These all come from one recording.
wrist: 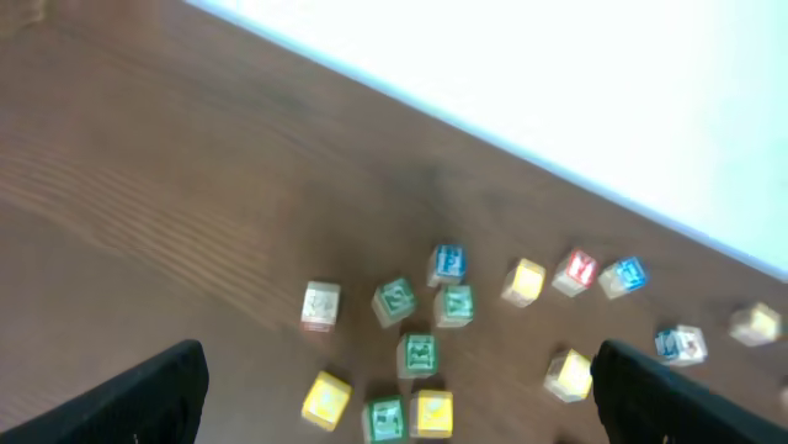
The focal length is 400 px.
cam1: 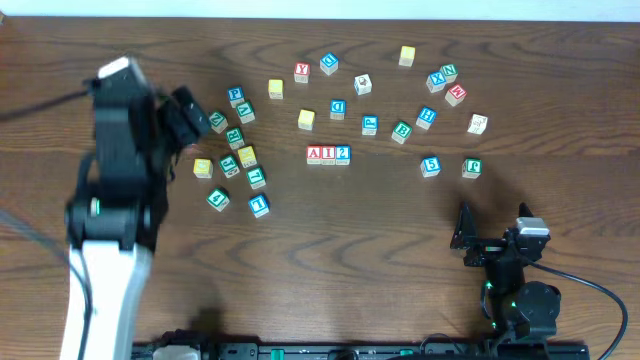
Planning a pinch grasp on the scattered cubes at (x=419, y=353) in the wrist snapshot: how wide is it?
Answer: 3.6 cm
